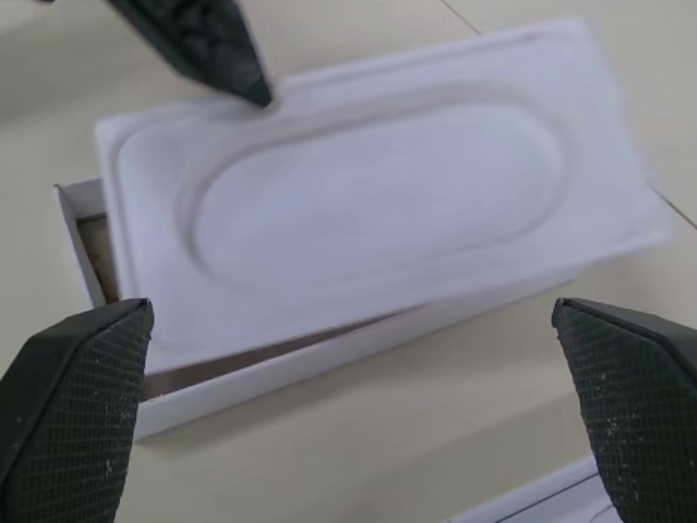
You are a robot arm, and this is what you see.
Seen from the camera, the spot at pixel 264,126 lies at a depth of 186 mm.
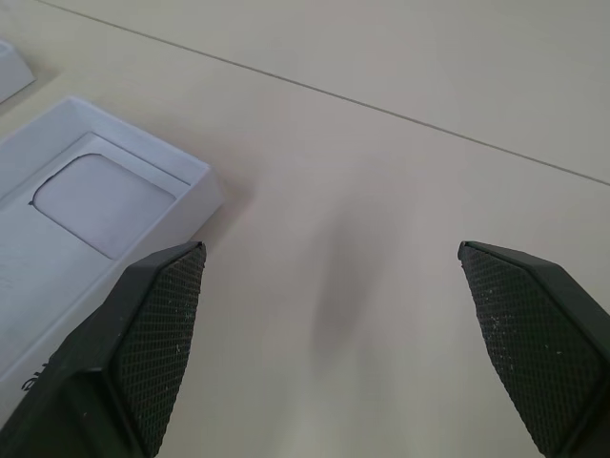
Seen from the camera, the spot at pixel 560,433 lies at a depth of 63 mm.
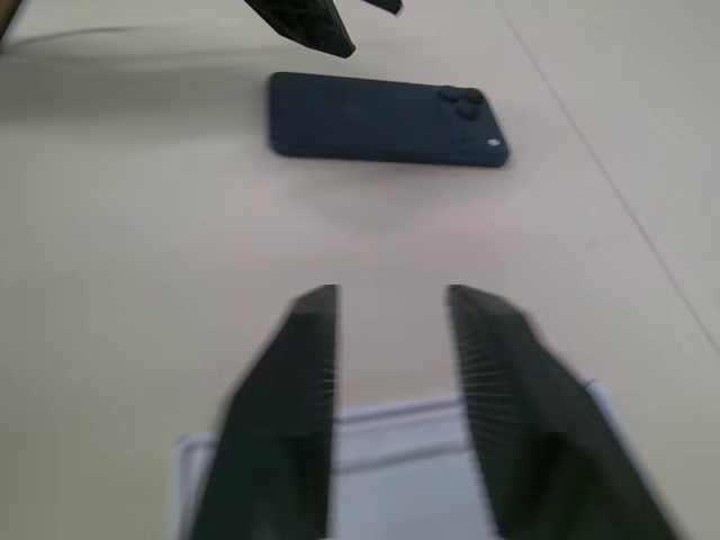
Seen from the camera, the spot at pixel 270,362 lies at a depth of 69 mm.
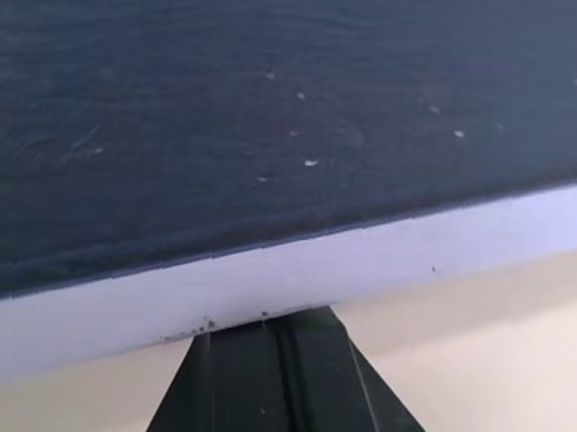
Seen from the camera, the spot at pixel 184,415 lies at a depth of 66 mm.
